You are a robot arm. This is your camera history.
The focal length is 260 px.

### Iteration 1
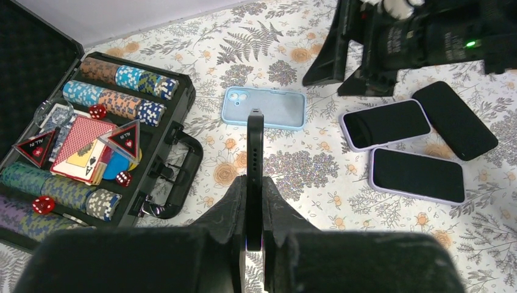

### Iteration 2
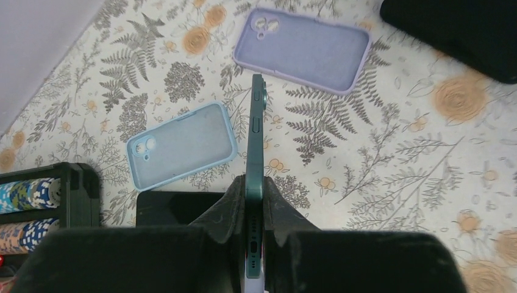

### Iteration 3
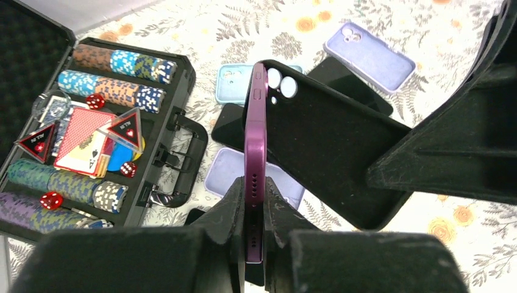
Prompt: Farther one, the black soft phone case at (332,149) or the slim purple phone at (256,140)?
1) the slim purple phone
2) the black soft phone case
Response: 2

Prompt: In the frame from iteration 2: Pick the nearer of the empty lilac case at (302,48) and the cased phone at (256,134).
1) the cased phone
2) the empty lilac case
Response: 1

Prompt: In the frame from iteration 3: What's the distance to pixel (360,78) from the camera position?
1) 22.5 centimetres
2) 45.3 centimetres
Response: 2

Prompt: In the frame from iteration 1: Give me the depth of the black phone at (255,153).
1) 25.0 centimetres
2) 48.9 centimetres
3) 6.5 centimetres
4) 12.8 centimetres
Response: 4

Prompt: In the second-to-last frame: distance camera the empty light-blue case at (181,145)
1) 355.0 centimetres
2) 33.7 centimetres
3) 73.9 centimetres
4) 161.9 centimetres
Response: 2

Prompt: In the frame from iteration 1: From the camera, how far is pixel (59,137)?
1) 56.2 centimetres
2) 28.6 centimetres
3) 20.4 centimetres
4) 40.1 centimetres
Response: 4

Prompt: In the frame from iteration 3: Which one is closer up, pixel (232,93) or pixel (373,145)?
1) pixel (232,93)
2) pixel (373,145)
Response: 2

